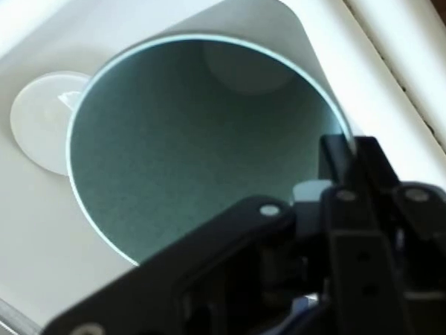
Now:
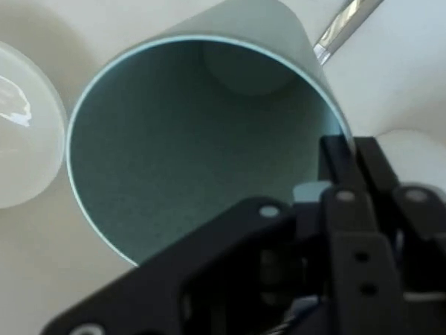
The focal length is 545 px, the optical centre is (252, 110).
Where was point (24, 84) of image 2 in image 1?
hidden
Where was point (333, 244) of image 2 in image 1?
on the gripper
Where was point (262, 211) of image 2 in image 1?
on the gripper
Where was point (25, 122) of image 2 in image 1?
hidden
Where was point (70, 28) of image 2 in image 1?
hidden
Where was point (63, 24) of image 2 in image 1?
hidden
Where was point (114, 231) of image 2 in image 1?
on the gripper
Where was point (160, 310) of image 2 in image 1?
on the gripper
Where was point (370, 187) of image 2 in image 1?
on the gripper
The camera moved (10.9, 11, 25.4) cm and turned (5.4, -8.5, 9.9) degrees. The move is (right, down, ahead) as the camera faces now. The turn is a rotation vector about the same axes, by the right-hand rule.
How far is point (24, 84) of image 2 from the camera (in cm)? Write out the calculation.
Same point in image 1: hidden, so can't triangulate
Depth by eye ≈ 41.1 cm
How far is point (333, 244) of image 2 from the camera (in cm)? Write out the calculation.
Same point in image 1: it moves with the camera, so can't triangulate
Depth by eye ≈ 10.1 cm
